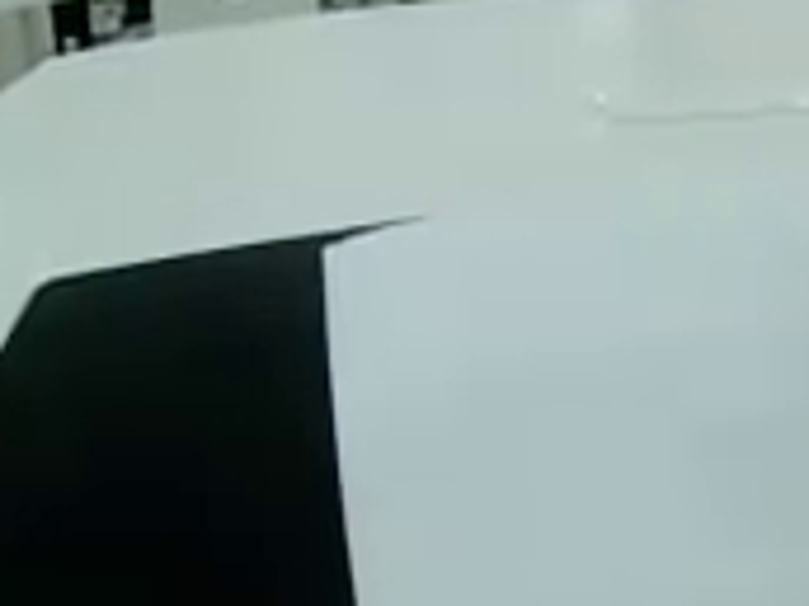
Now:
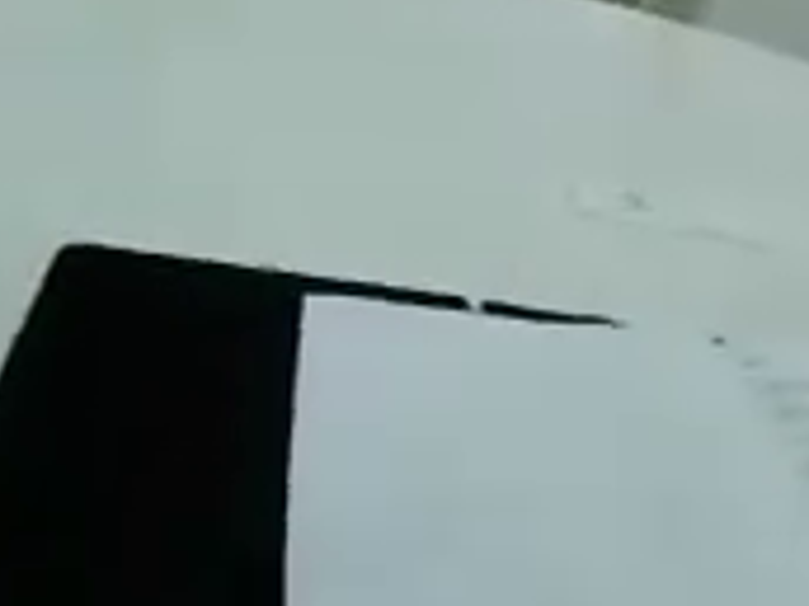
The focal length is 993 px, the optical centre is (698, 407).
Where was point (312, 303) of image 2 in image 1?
[334, 252]
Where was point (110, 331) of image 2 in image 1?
[97, 342]
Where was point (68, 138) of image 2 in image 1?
[37, 213]
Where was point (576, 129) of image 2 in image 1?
[591, 72]
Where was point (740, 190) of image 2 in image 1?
[786, 77]
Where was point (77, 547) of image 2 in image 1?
[62, 557]
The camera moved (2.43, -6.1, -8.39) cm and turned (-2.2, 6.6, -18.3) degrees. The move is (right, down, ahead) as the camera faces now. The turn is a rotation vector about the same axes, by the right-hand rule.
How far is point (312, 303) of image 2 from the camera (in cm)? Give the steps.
In image 1: (334, 252)
Lens distortion: too large to triangulate
Estimated depth: about 38.1 cm
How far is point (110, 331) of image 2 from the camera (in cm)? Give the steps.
In image 1: (97, 342)
Lens distortion: too large to triangulate
Estimated depth: about 31.9 cm
